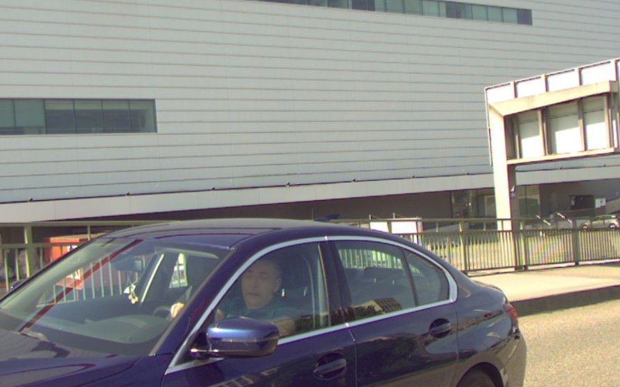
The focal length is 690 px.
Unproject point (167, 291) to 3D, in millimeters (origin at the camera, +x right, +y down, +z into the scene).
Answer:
(-880, 586, 4152)

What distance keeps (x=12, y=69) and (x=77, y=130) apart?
5816 millimetres

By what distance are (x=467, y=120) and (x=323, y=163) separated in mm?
17771

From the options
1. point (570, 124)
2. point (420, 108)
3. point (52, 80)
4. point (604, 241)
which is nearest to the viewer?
point (570, 124)

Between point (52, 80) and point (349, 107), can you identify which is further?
point (349, 107)

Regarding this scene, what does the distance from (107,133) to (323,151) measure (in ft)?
63.2

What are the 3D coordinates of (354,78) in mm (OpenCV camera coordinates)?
(3581, -9574, 61641)

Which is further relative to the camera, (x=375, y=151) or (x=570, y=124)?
(x=375, y=151)

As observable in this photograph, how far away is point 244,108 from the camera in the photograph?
54662mm

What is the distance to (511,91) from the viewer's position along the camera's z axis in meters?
18.2

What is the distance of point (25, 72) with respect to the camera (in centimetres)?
4442

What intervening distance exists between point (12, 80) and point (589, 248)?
3748 cm

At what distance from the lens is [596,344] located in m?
8.40

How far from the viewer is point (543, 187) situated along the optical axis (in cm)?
7666

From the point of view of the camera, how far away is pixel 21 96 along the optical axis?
4406 cm

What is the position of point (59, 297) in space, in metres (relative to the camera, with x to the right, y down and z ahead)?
(-1.40, 0.56, 3.68)

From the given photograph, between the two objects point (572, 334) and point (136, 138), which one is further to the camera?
point (136, 138)

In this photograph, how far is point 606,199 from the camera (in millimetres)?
74186

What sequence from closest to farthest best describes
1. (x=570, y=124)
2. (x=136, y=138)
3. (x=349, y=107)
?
(x=570, y=124), (x=136, y=138), (x=349, y=107)

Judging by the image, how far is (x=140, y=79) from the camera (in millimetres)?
49514

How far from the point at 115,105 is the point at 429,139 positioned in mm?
30464

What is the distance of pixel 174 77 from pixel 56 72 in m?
9.04

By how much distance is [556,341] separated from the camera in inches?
337
